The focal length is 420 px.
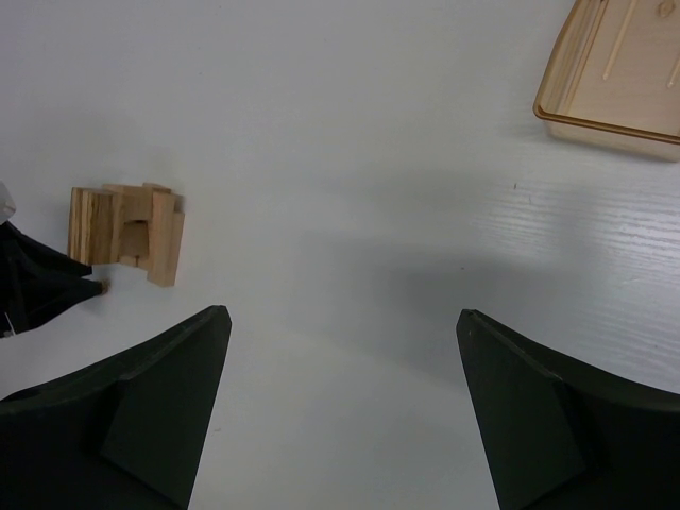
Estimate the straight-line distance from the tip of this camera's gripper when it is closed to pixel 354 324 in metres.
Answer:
0.18

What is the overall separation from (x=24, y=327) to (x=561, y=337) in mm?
458

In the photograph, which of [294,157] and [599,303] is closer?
[599,303]

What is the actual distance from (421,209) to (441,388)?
128mm

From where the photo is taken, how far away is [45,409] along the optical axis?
0.205ft

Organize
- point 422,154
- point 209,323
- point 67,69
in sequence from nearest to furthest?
point 209,323 < point 422,154 < point 67,69

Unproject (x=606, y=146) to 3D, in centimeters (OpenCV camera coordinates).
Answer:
(15.2, -6.7, 24.3)

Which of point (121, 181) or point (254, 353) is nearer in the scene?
point (254, 353)

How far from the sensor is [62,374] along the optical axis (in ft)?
1.72

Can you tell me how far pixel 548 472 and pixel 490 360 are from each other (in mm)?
36

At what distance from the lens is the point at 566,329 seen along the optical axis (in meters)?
0.26

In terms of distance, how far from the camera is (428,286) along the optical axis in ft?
0.97

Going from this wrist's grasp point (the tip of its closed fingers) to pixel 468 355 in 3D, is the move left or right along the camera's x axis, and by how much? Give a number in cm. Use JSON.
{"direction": "right", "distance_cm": 4.2}

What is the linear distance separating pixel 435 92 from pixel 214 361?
0.775 feet

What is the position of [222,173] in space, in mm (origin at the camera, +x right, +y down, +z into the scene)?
(-113, -78, 378)

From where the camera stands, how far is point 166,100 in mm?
406

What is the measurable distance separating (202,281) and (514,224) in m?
0.28

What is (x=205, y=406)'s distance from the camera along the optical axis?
12.6 cm

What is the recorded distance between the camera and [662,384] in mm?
237

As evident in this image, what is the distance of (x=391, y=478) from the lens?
0.32 meters

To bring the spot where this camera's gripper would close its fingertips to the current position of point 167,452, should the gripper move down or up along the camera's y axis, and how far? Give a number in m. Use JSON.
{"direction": "down", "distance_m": 0.024}

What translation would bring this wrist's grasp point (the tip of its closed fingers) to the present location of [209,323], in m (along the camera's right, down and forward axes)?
(-0.040, -0.002, -0.019)

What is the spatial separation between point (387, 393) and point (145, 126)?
35.1 centimetres

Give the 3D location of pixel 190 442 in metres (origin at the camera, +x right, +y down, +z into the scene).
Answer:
(-0.043, 0.050, 0.114)

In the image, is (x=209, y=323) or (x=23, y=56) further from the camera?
(x=23, y=56)

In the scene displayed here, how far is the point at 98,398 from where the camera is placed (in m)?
0.07

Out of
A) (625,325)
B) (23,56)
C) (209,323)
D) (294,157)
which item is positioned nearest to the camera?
(209,323)
